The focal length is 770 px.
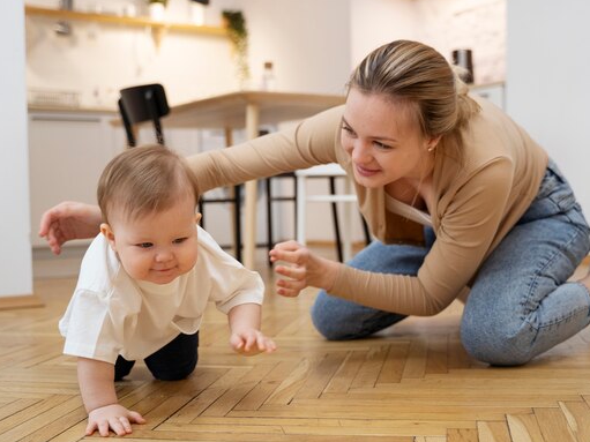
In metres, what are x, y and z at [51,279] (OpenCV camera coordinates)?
(-1.26, 0.31, 4.02)

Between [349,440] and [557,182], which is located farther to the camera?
[557,182]

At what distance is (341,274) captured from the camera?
161 centimetres

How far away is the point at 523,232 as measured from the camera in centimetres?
177

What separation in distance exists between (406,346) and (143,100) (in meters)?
1.61

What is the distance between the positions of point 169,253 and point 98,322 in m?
0.17

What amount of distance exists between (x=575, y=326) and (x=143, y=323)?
3.10 ft

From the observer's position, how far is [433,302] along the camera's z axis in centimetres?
168

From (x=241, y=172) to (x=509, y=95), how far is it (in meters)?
3.07

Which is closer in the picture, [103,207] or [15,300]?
[103,207]

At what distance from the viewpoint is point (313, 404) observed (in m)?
1.33

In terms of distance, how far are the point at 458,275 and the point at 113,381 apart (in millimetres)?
735

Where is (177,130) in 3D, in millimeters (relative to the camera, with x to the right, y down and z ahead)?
(-943, -722, 6192)

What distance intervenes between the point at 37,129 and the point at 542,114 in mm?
3454

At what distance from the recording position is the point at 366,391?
1.41 meters

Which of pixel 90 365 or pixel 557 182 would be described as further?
pixel 557 182

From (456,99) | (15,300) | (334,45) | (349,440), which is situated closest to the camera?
(349,440)

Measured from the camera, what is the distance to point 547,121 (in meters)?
4.18

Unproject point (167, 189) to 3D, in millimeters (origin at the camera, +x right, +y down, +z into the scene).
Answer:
(-197, -48, 1202)

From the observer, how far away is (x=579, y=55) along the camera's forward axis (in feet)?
13.1

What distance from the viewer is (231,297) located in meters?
1.45

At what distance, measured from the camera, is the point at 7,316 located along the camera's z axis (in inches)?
102

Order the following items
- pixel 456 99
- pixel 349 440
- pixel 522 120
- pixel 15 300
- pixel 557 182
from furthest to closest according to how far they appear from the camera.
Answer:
1. pixel 522 120
2. pixel 15 300
3. pixel 557 182
4. pixel 456 99
5. pixel 349 440
